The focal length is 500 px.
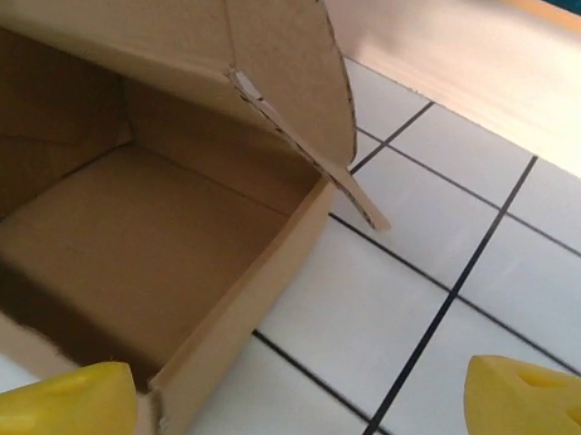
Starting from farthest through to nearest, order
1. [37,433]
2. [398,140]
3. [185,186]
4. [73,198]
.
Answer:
[398,140], [185,186], [73,198], [37,433]

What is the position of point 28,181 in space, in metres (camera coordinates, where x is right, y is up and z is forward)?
(-0.143, 0.020, 0.267)

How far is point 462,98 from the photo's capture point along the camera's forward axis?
0.435 meters

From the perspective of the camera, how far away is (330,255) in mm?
292

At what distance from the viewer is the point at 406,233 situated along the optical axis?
31.9 cm

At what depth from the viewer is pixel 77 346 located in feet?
0.724

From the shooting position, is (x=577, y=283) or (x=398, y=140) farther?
(x=398, y=140)

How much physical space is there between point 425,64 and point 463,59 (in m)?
0.034

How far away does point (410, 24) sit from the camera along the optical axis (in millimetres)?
429

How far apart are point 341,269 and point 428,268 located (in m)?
0.056

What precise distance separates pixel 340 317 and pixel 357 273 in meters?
0.034

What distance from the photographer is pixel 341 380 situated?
0.238 metres

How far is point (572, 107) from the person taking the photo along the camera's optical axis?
387mm

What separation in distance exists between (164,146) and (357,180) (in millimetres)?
133

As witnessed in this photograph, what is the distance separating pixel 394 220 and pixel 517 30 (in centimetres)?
19.3

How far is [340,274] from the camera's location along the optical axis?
28.4cm

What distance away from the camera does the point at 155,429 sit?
0.566 feet

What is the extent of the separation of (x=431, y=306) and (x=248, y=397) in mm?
118

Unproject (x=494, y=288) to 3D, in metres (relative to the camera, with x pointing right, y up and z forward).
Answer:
(0.123, -0.043, 0.301)

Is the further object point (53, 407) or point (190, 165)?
point (190, 165)

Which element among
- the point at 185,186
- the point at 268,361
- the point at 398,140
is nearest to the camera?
the point at 268,361

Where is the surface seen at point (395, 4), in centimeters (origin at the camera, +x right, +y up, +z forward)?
(9.2, 18.6, 42.8)
